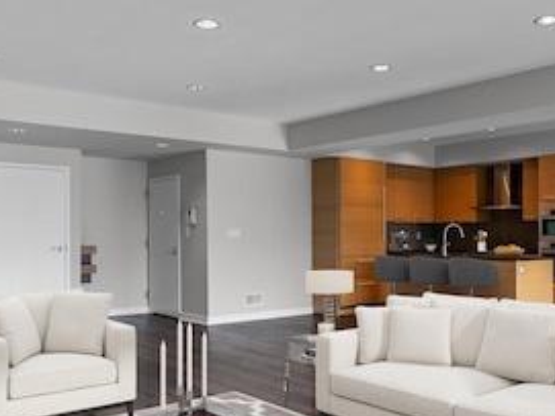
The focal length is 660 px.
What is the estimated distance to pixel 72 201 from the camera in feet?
29.5

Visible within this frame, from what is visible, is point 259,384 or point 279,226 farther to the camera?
point 279,226

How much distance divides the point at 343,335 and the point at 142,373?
8.24 ft

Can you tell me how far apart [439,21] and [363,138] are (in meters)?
3.19

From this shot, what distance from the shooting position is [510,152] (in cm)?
923

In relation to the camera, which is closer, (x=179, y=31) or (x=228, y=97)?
(x=179, y=31)

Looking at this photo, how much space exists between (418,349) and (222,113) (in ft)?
16.3

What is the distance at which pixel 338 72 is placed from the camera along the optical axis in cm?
601

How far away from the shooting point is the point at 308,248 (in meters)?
9.93

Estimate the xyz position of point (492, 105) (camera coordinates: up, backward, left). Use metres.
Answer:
(0.97, -6.06, -2.05)

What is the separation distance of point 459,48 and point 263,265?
5.02 m

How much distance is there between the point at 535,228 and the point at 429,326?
21.3 ft

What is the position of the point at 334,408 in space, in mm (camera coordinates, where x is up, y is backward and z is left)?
(-1202, -3837, -349)

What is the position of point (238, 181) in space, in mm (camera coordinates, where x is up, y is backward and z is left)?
(344, -9188, 482)

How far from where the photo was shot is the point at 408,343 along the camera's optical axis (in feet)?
12.6

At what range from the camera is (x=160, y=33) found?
5.05m

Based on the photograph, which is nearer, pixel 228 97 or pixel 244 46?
pixel 244 46

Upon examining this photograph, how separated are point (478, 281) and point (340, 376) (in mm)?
3840

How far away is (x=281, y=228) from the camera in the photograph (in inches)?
379

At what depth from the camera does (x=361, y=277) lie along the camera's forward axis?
9591 millimetres

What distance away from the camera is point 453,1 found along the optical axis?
412 cm

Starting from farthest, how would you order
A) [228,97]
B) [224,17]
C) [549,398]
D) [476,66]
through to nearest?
[228,97] > [476,66] > [224,17] > [549,398]

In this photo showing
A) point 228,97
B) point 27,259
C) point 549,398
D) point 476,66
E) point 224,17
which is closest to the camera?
point 549,398
